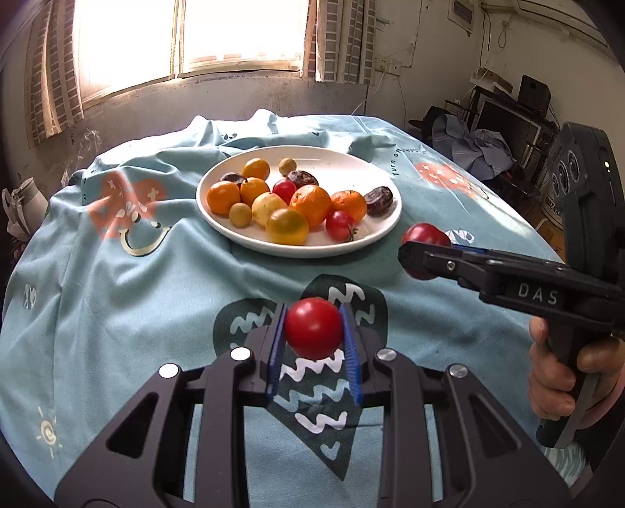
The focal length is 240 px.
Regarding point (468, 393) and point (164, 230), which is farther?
point (164, 230)

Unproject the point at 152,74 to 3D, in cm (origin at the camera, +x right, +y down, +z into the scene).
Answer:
(-64.6, -69.9, 60.8)

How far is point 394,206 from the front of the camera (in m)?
0.279

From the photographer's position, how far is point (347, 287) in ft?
0.648

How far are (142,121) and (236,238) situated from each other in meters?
1.015

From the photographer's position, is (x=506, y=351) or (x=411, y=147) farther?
(x=411, y=147)

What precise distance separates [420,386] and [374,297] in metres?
0.137

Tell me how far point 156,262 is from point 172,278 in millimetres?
30

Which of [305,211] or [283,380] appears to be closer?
[283,380]

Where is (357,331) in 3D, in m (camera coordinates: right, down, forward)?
(0.018, 0.035, 0.094)

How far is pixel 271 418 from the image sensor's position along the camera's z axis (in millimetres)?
132

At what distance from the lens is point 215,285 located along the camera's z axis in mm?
200

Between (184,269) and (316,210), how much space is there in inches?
5.73

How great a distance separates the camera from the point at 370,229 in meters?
0.270

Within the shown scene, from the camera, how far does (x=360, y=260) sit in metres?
0.236

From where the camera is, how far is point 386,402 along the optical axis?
65 mm

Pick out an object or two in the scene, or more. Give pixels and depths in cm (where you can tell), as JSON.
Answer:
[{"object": "plum", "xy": [424, 235], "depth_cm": 14.8}, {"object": "plate", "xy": [375, 235]}, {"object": "table", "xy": [117, 313], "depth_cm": 16.0}, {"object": "tomato", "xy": [314, 327], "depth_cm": 10.1}]

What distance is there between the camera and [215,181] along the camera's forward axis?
0.294 m
